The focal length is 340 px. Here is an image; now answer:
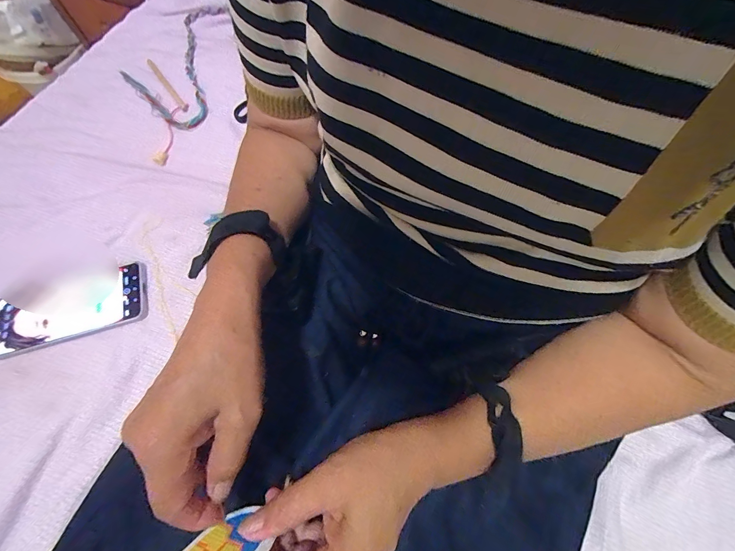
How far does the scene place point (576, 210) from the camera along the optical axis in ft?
0.53

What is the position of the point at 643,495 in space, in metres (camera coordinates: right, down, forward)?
(0.260, 0.207, 0.323)

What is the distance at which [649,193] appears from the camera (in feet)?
0.47

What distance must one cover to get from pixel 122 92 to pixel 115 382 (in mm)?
481

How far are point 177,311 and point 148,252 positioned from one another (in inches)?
3.74

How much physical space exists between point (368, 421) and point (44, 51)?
1.48 metres

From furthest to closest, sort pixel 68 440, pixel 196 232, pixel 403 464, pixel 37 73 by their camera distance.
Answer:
pixel 37 73, pixel 196 232, pixel 68 440, pixel 403 464

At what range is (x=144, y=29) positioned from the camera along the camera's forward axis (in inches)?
25.15

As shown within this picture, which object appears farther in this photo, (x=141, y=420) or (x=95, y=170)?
(x=95, y=170)

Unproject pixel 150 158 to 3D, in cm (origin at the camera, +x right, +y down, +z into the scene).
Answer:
(-31.7, -17.2, 48.5)

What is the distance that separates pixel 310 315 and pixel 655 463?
364 millimetres

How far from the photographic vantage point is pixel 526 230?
18.6 cm

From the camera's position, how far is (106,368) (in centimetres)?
35.6

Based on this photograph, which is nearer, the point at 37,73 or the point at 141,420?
the point at 141,420

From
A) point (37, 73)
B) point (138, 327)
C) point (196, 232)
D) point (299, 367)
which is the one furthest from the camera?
point (37, 73)

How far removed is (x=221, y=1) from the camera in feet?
2.09

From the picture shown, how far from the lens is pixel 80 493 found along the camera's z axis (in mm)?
311

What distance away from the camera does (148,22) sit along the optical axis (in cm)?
65.1

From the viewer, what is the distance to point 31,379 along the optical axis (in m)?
0.35

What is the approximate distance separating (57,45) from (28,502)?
1.37m

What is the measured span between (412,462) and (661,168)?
196 millimetres

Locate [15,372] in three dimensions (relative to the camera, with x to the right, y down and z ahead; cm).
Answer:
(-37.9, 10.4, 35.7)

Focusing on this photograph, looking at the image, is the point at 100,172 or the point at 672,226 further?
the point at 100,172
